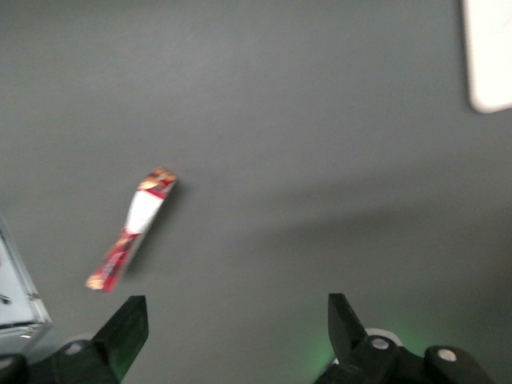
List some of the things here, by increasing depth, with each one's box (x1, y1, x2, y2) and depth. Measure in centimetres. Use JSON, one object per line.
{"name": "red snack stick packet", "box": [86, 168, 177, 292], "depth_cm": 51.0}
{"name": "clear plastic container", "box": [0, 215, 52, 355], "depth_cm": 67.5}

